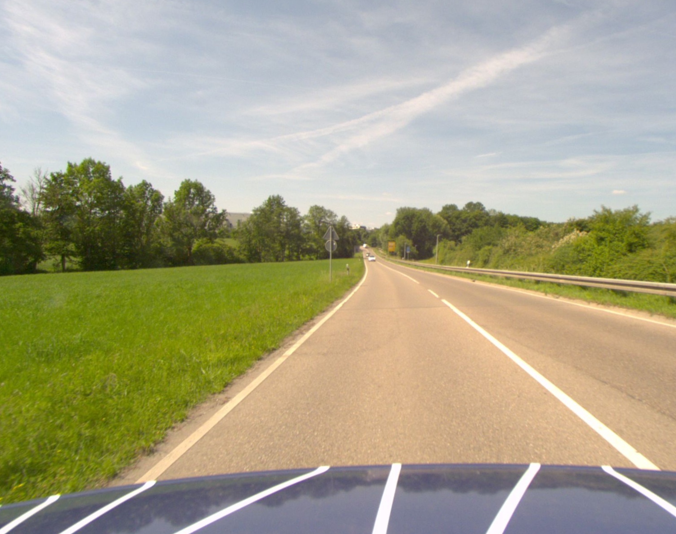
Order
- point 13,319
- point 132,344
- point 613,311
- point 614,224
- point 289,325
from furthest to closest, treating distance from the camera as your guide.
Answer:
1. point 614,224
2. point 13,319
3. point 613,311
4. point 289,325
5. point 132,344

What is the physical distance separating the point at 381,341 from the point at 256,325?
305 cm

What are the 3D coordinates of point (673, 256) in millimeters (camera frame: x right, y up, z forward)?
(13479, 416, 14573)

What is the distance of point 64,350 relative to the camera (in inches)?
277

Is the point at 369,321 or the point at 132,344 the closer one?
the point at 132,344

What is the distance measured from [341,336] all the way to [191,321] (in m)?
3.85

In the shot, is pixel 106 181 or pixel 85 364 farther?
pixel 106 181

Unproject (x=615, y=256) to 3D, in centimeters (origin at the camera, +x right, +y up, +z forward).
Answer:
(1343, 51, 1788)

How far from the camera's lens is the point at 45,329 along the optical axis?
9938 millimetres

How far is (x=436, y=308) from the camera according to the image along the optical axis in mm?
11951

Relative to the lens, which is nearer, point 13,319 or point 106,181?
point 13,319

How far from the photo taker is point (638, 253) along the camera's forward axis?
17065 millimetres

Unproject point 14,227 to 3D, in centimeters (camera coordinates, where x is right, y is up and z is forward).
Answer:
(-3687, 470, 5414)

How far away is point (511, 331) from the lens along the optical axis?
8.05 metres

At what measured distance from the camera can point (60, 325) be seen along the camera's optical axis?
1042 cm

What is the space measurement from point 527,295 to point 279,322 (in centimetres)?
1031

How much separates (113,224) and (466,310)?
7908cm

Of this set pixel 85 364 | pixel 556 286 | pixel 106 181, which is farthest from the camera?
pixel 106 181

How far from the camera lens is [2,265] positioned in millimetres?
56485

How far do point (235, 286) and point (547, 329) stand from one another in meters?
16.1

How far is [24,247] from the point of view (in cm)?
5505

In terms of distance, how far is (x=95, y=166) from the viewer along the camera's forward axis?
6680cm

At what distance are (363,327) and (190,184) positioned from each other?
79.9 meters
